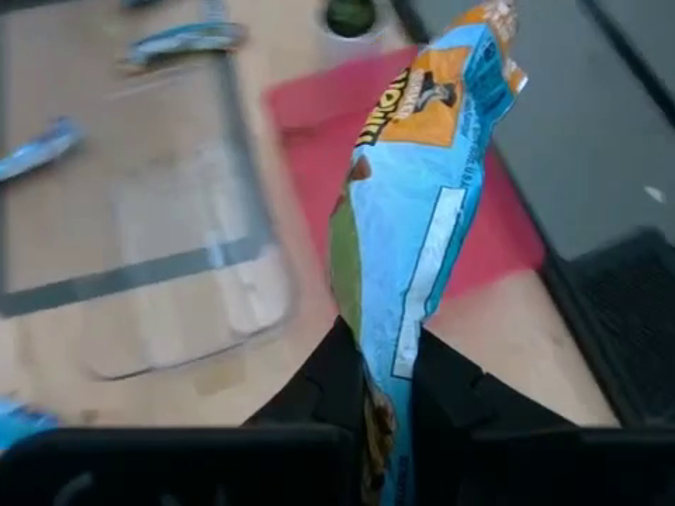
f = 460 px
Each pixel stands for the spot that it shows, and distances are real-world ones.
From the spot at pixel <200, 201> to the spot at pixel <653, 62> it is 69 inches.
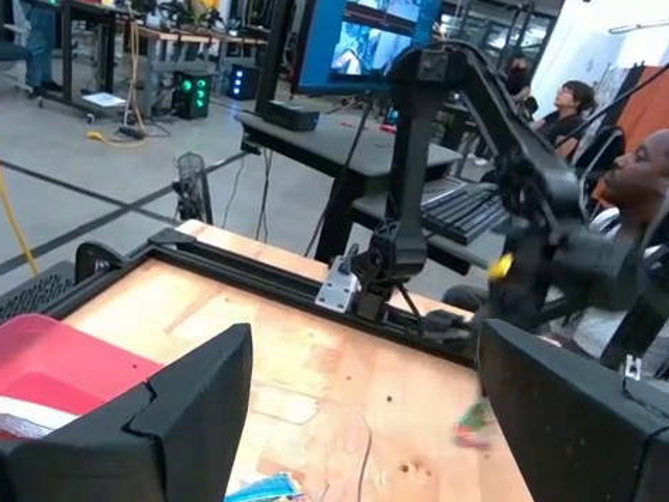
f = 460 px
From the spot at pixel <219, 99> to the spot at pixel <186, 150> it is 78 inches.
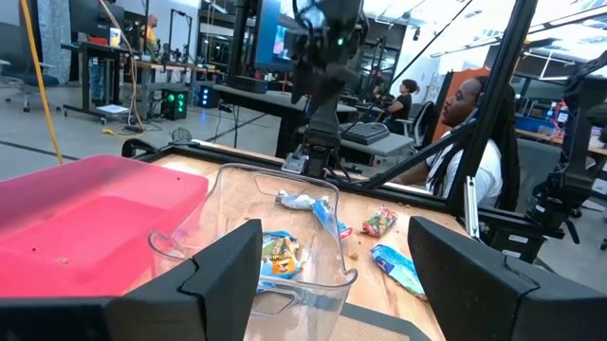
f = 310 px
From the spot at pixel <18, 259> to the spot at pixel <75, 288> it is 2 inches.
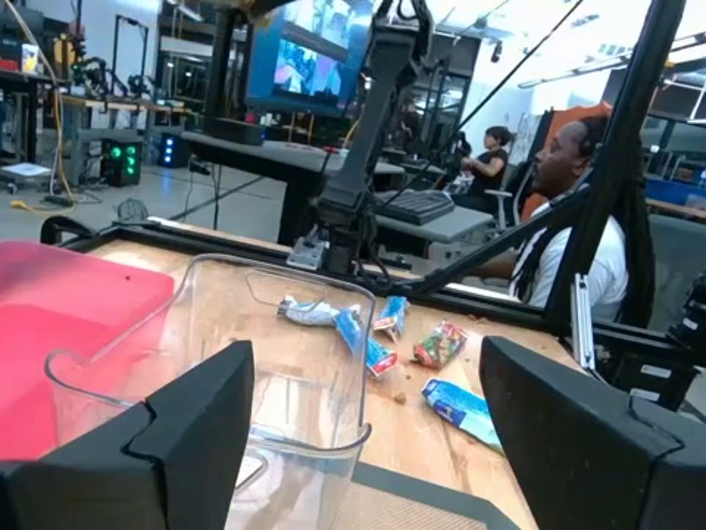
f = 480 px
From the spot at pixel <186, 83> to the spot at pixel <418, 364> it is 200 inches.
